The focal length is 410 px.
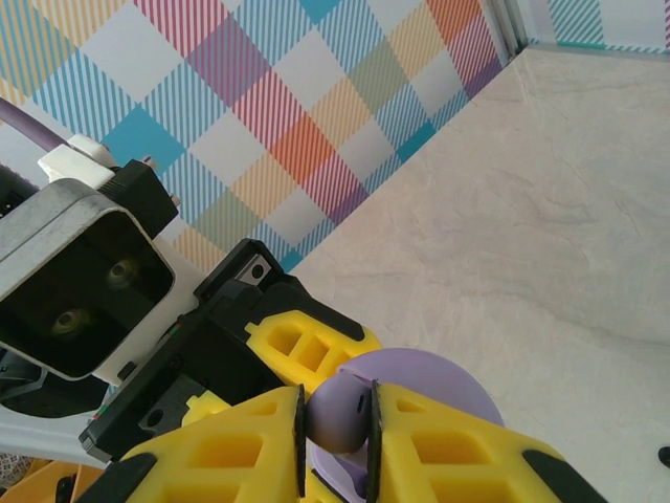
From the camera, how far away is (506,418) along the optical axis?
0.386m

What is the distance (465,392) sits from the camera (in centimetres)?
9.6

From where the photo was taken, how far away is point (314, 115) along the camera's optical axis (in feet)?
2.187

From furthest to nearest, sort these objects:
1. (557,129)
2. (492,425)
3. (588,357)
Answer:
(557,129) > (588,357) > (492,425)

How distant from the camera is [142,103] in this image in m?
0.555

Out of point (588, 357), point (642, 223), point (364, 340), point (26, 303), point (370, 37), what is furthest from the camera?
point (370, 37)

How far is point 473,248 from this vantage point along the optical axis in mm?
525

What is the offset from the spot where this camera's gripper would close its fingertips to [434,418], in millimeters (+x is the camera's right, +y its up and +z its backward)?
(17, 6, 20)

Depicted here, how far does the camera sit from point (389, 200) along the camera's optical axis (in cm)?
67.3

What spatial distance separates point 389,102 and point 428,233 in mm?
270

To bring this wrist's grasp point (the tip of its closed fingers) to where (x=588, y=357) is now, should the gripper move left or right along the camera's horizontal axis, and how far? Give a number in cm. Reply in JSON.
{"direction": "right", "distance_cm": 24.0}

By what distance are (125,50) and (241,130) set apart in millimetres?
180

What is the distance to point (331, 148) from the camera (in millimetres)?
707

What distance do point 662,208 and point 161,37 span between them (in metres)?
0.618

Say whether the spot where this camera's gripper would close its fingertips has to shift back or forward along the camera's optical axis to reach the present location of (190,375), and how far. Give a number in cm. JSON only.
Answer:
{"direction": "forward", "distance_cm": 5.3}

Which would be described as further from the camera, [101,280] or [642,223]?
[642,223]

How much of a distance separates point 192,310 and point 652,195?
19.21 inches

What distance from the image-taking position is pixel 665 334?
1.173 feet

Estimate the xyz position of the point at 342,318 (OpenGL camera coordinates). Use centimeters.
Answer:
(0.4, -2.1, -13.6)

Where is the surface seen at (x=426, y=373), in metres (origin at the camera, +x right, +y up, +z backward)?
(0.023, -0.029, -0.098)

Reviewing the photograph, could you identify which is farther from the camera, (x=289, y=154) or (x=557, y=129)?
(x=289, y=154)

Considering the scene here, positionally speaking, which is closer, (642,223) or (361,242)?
(642,223)

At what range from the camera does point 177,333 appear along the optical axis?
147mm

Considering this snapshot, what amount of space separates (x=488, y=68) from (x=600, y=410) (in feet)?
2.108

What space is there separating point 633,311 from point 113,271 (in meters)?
0.440

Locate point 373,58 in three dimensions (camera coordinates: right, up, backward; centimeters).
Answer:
(7.0, 31.6, -66.4)

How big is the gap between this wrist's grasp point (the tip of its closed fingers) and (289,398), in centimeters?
1.6
